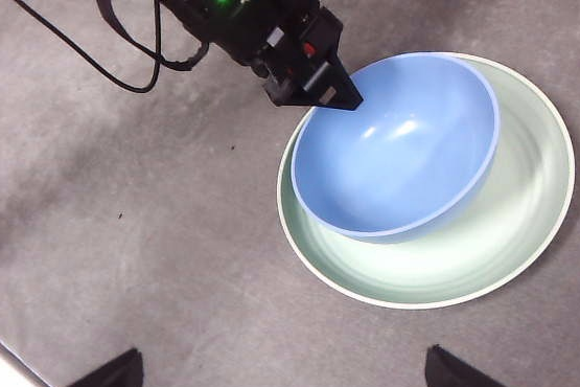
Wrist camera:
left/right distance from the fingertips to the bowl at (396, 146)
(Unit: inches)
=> Right 3.4 inches.
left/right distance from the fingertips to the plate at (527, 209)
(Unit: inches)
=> Right 6.4 inches.
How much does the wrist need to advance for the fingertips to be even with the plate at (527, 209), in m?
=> Roughly 0.200 metres.
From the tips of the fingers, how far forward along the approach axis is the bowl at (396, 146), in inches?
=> Roughly 10.3 inches.
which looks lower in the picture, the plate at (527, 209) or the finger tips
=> The finger tips.
